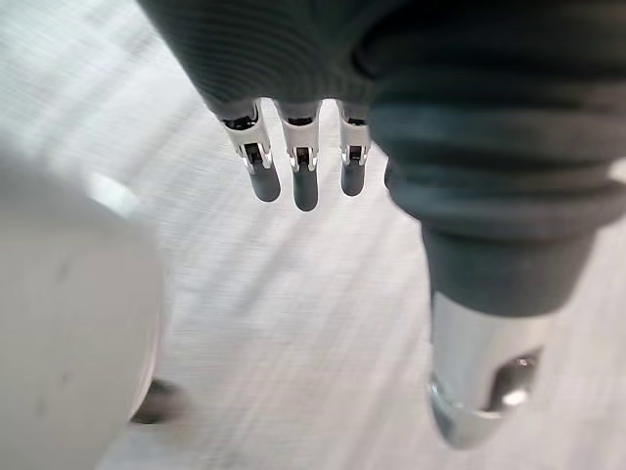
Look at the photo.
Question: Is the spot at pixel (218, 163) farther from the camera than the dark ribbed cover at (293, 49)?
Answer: Yes.

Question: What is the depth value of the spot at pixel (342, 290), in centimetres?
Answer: 63.3 centimetres.

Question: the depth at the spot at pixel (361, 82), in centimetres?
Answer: 6.7 centimetres.

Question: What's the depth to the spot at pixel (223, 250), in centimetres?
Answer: 53.2 centimetres.

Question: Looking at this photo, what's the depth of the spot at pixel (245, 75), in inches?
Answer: 3.0 inches.

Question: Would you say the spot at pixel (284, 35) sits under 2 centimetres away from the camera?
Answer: No.

